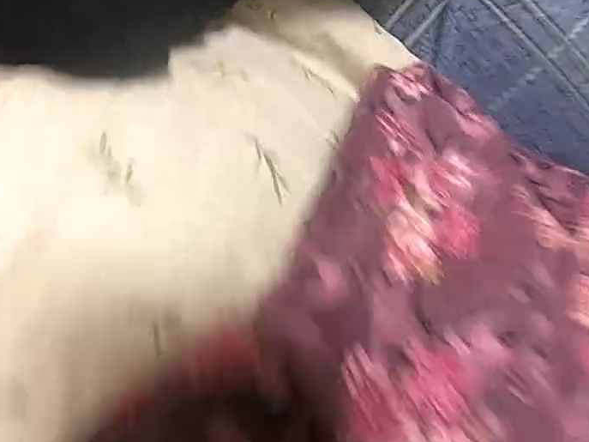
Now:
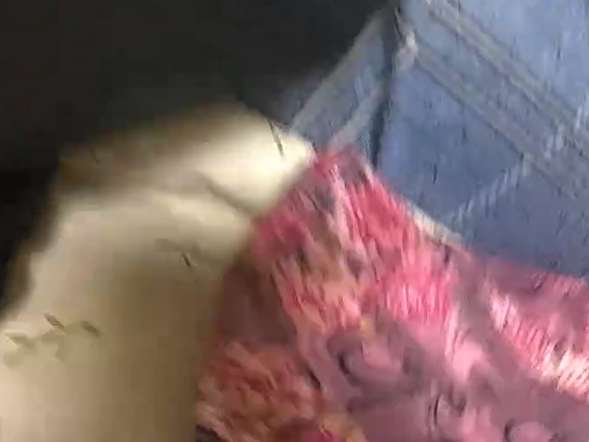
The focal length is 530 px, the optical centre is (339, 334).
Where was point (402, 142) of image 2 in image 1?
[455, 42]
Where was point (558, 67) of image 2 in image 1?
[555, 1]
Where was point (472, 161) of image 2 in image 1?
[499, 59]
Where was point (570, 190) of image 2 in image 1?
[568, 91]
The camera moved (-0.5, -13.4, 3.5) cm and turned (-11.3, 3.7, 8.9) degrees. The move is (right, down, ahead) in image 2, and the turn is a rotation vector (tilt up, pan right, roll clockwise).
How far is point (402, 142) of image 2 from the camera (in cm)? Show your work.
In image 1: (455, 42)
Lens distortion: too large to triangulate
Depth ≈ 16.5 cm
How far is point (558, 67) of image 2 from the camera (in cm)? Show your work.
In image 1: (555, 1)
Lens distortion: too large to triangulate
Depth ≈ 14.5 cm
